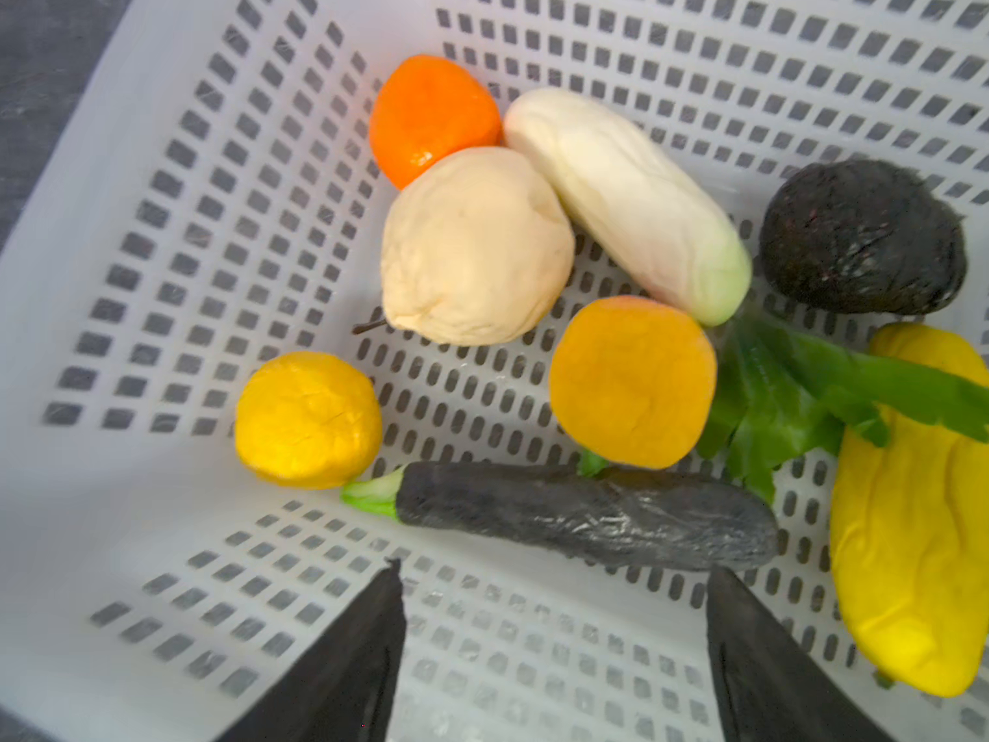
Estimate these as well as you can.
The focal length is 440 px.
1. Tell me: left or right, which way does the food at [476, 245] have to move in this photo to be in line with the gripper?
Right.
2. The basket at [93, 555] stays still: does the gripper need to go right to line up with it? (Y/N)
N.
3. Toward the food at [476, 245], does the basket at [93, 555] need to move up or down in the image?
Up.
